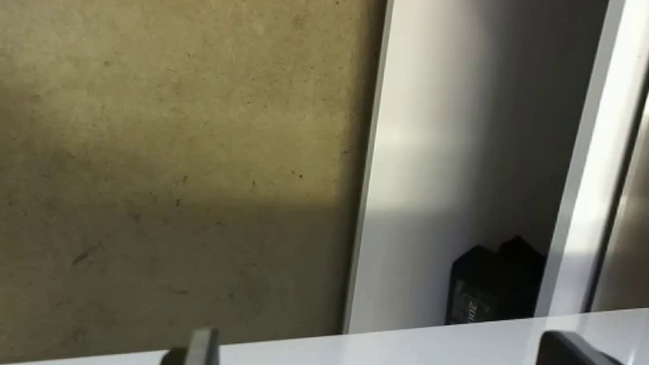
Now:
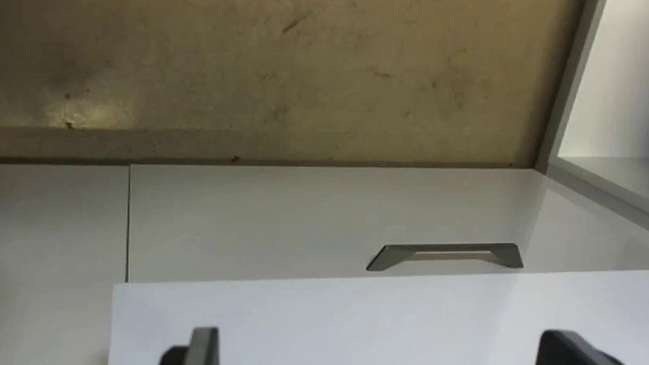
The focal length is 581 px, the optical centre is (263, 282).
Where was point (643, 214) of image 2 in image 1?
out of view
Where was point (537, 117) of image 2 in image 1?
[331, 313]
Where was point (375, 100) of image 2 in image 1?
[176, 313]
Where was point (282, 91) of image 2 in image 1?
[79, 314]
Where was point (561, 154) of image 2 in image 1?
hidden
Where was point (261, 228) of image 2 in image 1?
out of view
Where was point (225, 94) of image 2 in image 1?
[18, 323]
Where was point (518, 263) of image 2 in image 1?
out of view
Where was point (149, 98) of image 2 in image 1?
out of view
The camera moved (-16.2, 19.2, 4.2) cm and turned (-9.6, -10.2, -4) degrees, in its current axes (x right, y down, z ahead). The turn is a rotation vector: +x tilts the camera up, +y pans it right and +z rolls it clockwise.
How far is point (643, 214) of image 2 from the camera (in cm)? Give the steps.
Match in image 1: out of view, so can't triangulate
Depth by eye ≈ 78.7 cm
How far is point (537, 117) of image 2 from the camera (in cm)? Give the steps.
Match in image 1: (331, 313)
Lens distortion: small
Corrected for the turn = (331, 313) rotated by (9.6, 10.2, 4) degrees = (441, 223)
Disparity in y = 223 - 117 = 106 px
Pixels from centre = 223 - 282 = -59 px
Depth = (focal length * move down - pixels from centre * move ahead) / disparity = (581 * 19.2 - (-59) * 4.2) / 106 = (11155.2 - (-247.8)) / 106 = 11403 / 106 = 107.6 cm
